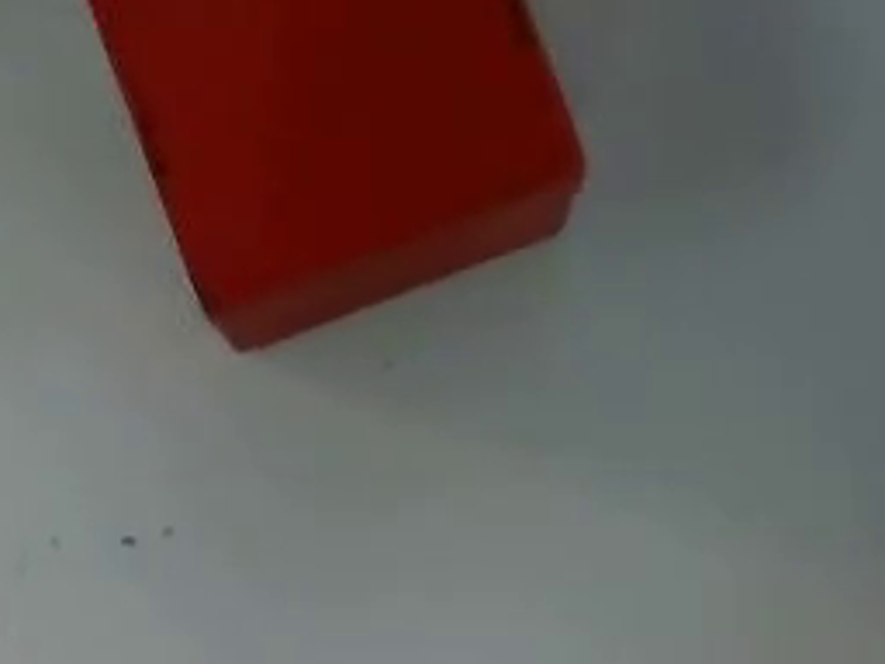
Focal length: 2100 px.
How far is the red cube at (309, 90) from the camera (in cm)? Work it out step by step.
Real size ≈ 4.9 cm
Opposite edges: (141, 155), (528, 6)
Size in the image = √((528 - 141)² + (155 - 6)²) = 415 px
Depth = focal length · real size / size in the image = 2100 · 4.9 / 415 = 24.8 cm
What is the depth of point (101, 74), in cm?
30.1
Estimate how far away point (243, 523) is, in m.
0.29
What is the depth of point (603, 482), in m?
0.29
